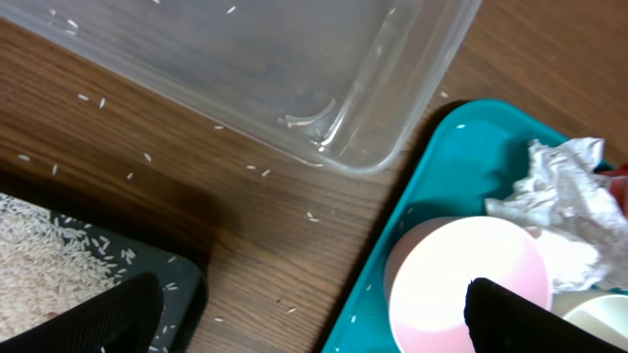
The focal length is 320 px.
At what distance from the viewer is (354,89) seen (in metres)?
0.234

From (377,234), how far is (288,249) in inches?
2.78

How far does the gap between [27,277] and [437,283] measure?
0.296 metres

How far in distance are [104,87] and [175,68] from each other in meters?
0.049

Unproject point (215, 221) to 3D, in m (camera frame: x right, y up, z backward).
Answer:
(-0.073, -0.032, -0.233)

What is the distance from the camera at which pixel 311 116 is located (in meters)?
0.231

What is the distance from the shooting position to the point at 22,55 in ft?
0.663

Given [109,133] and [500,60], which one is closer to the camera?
[109,133]

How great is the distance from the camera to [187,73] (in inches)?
8.46

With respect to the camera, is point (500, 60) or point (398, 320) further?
point (500, 60)

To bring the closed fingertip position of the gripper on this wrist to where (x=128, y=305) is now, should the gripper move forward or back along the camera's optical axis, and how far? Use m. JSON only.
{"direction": "back", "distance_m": 0.017}

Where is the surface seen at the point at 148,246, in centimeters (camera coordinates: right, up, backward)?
(-11.7, -4.9, -22.3)

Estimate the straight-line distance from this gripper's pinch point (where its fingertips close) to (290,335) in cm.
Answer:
18.4

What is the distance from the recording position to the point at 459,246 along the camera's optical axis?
25.4cm

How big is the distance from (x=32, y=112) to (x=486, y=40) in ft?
1.079

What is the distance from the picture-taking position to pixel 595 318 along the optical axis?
23.6cm

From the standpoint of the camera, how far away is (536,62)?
0.844ft

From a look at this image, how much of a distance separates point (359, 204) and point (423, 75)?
0.362ft

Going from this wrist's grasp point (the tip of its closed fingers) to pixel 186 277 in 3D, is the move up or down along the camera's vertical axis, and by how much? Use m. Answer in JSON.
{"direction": "down", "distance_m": 0.040}

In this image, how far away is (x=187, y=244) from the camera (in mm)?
232

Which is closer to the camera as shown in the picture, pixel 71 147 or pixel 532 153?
pixel 71 147

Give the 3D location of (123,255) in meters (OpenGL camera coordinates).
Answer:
(-0.134, -0.055, -0.222)

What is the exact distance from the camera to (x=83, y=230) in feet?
0.708

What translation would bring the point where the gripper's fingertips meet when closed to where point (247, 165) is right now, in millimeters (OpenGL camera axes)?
(-48, 42, -137)

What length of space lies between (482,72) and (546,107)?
0.066m
